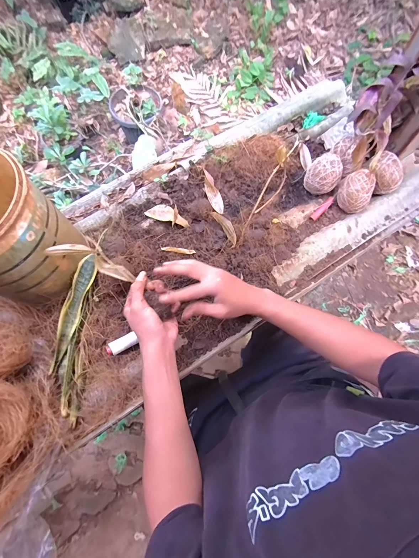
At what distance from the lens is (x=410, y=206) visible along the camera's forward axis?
54.2cm

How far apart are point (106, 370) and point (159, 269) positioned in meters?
0.187

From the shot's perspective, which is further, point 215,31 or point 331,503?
point 215,31

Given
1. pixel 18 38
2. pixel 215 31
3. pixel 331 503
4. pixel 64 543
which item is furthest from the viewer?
pixel 215 31

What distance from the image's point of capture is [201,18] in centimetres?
211.2

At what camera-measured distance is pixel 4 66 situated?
1.847 meters

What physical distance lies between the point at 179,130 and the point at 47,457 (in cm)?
203.4

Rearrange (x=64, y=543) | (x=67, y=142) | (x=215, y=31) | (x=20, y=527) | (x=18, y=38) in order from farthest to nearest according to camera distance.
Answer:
1. (x=215, y=31)
2. (x=18, y=38)
3. (x=67, y=142)
4. (x=64, y=543)
5. (x=20, y=527)

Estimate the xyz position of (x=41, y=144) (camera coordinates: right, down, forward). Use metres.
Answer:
(-1.103, -0.880, 1.790)

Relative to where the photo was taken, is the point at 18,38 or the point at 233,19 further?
the point at 233,19

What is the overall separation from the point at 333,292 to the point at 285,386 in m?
0.837

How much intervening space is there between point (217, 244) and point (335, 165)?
0.844 feet

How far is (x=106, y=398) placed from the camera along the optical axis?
1.349ft

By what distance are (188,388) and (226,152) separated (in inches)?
22.59

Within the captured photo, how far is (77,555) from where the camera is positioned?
34.49 inches

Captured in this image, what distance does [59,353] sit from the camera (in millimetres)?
418

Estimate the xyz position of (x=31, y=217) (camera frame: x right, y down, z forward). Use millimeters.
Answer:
(-238, -81, 360)

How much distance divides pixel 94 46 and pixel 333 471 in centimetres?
294.1

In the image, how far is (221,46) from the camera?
208.4cm

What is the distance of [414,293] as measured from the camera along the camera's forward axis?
1.162 m

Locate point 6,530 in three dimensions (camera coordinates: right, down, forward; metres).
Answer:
(-0.264, 0.329, 0.335)

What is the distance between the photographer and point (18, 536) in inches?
13.47
